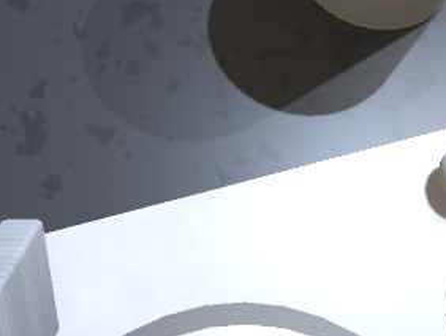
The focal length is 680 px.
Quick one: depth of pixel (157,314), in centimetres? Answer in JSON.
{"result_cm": 21.6}

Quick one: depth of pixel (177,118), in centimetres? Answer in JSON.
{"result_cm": 24.1}

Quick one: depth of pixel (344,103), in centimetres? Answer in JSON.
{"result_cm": 24.5}

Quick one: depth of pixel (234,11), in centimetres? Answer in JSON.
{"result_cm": 25.6}

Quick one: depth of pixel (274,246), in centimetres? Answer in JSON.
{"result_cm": 22.5}

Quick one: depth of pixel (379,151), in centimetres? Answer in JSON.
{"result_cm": 23.8}

